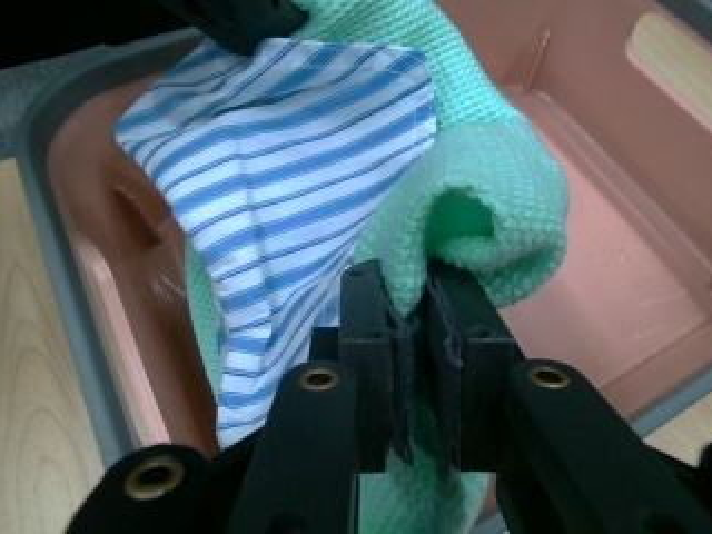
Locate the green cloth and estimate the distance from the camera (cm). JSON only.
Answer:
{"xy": [501, 212], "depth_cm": 9.3}

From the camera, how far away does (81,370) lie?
0.403ft

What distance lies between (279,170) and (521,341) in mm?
140

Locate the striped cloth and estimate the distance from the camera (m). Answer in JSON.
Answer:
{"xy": [281, 167], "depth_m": 0.137}

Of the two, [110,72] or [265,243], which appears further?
[110,72]

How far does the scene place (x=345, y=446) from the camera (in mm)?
59

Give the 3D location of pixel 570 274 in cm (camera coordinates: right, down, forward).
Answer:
(10.5, 0.4, 23.4)

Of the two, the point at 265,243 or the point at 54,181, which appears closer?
the point at 265,243

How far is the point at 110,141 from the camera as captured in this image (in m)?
0.191

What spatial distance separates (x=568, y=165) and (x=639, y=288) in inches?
3.04

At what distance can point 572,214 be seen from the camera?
0.250 metres

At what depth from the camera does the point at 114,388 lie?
0.127 m

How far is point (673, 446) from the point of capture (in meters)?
0.202

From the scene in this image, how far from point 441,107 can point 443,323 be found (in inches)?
3.09

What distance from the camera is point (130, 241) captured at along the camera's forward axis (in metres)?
0.219

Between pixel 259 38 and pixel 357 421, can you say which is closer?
pixel 357 421

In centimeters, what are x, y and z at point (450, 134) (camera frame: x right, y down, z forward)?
(2.5, -3.5, 12.7)

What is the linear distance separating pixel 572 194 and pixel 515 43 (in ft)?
0.300

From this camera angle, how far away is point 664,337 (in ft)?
0.720
